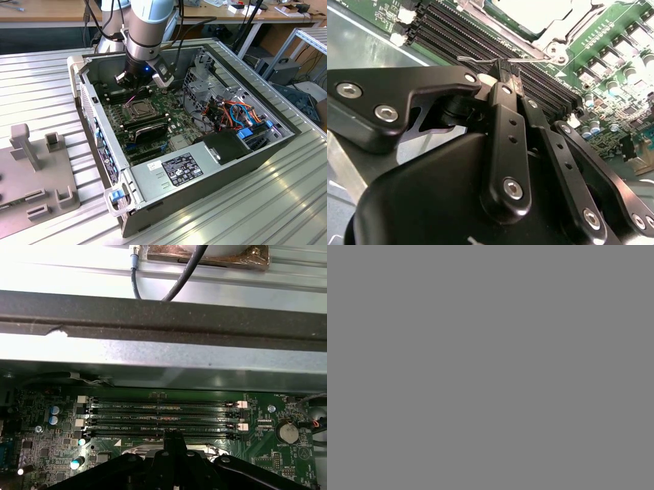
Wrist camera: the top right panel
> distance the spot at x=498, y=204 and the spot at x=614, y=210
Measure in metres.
About 0.058 m.
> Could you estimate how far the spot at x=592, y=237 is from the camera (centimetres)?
About 7.0 cm.
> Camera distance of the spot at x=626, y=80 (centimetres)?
About 18.1 cm.
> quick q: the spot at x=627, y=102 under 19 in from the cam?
Yes.
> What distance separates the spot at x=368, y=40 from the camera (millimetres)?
About 176 mm.
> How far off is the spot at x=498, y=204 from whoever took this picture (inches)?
About 2.6 in.
